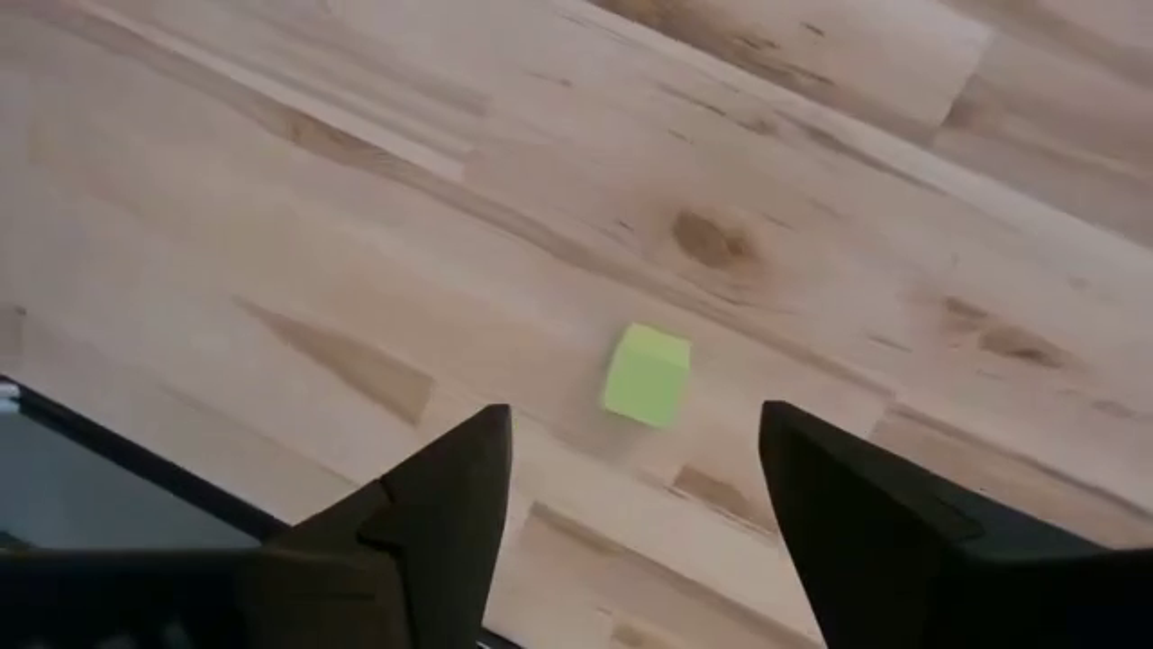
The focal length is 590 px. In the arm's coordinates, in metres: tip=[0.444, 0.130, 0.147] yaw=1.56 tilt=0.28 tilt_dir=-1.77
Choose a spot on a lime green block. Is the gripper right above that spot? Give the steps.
Lime green block: at (645, 381)
Where the gripper would land: (709, 265)
Gap right in the image ~ -0.021 m
Gap up in the image ~ -0.042 m
Image right, in the arm's axes = (cos(yaw), sin(yaw)) = (cos(1.56), sin(1.56)) = (0.011, 1.000)
Image up, in the arm's axes = (-sin(yaw), cos(yaw)) = (-1.000, 0.011)
Move = gap right * image right + gap up * image up = -0.021 * (0.011, 1.000) + (-0.042) * (-1.000, 0.011) = (0.042, -0.021) m
Goal = tip + move = (0.444, 0.130) + (0.042, -0.021) = (0.486, 0.109) m
Distance to move = sqrt(0.042**2 + (-0.021)**2) = 0.047 m
Lined up (within 0.02 m)? 0.047 >= 0.02, so no
